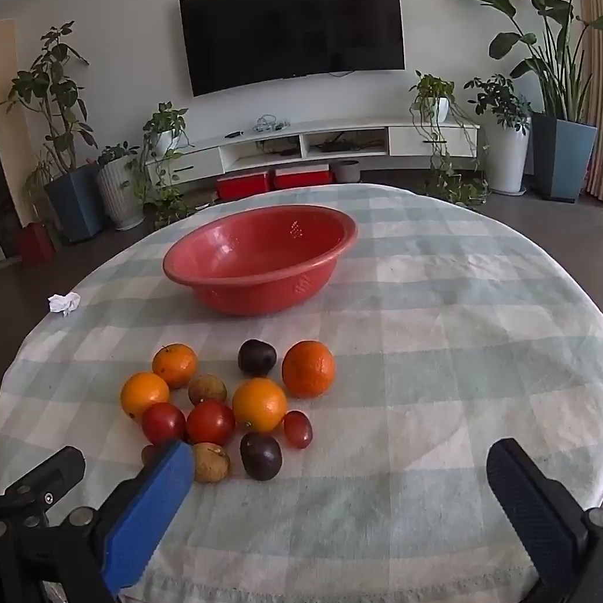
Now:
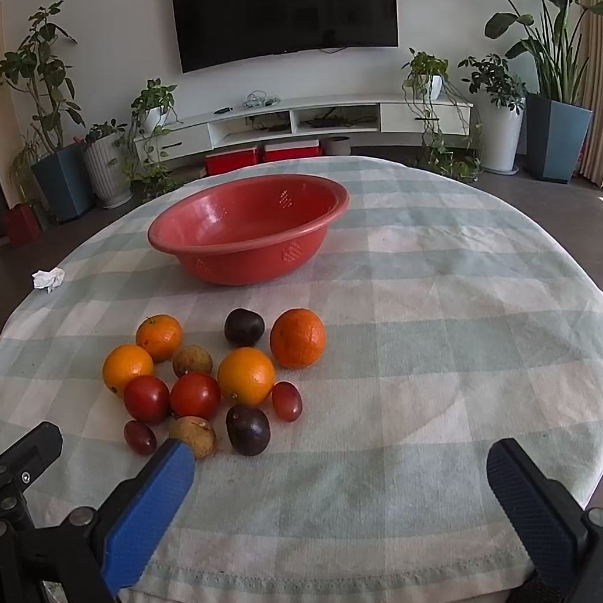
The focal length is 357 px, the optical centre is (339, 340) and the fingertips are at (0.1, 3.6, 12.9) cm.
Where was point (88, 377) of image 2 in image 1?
[105, 402]
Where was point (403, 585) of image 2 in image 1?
[406, 602]
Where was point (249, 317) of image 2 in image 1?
[262, 348]
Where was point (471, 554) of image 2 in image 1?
[471, 573]
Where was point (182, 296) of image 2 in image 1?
[196, 325]
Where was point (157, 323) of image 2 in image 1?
[173, 351]
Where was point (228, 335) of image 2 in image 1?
[242, 365]
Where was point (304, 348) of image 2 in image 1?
[315, 378]
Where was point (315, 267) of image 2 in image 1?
[325, 297]
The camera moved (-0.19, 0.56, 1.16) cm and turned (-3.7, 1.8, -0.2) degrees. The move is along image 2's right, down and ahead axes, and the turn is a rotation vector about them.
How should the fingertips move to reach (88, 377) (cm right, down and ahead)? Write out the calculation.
Same point in image 1: (105, 402)
Lens distortion: too large to triangulate
Depth by eye ~ 24.7 cm
Right of the camera ~ -21.3 cm
Down from the camera ~ 3.2 cm
From the fingertips = (right, down, depth) - fingertips = (-21.3, 3.2, 24.7) - (0.1, 3.6, 12.9) = (-21.4, -0.4, 11.8) cm
Would the fingertips close on that exact spot? no
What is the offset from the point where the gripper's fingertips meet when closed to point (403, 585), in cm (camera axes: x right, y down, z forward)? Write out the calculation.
Same point in image 1: (406, 602)
Lens distortion: too large to triangulate
Depth by eye ~ 13.3 cm
Right of the camera ~ 3.0 cm
Down from the camera ~ 11.2 cm
From the fingertips = (right, down, depth) - fingertips = (3.0, 11.2, 13.3) - (0.1, 3.6, 12.9) = (2.9, 7.6, 0.4) cm
Would the fingertips close on that exact spot? no
